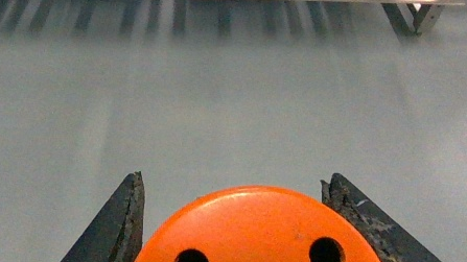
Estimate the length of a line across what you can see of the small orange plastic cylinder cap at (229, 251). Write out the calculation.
Actual size ≈ 3.8 cm
Opposite edges: (141, 251), (372, 251)
Apparent size = 372 − 141 = 231 px
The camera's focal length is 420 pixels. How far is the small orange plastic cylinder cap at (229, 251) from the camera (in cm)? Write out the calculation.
Depth = focal length × actual size / apparent size = 420 × 3.8 / 231 = 6.9 cm
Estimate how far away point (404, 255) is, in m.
0.069
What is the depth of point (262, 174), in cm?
114.5
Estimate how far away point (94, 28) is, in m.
1.548
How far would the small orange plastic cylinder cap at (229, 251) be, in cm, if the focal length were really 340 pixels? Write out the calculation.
Depth = focal length × actual size / apparent size = 340 × 3.8 / 231 = 5.6 cm
